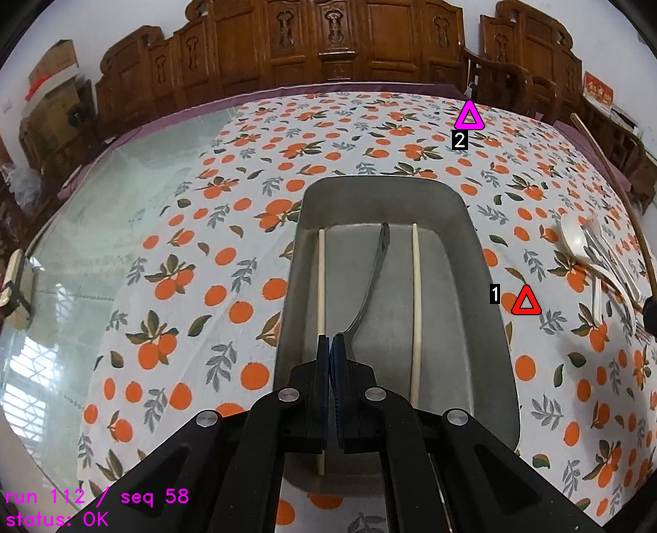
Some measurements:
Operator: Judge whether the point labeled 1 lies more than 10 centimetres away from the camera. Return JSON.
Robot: {"result": true}
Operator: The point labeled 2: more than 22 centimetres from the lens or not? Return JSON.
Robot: {"result": true}
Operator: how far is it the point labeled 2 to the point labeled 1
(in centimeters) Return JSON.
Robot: {"result_cm": 45.0}
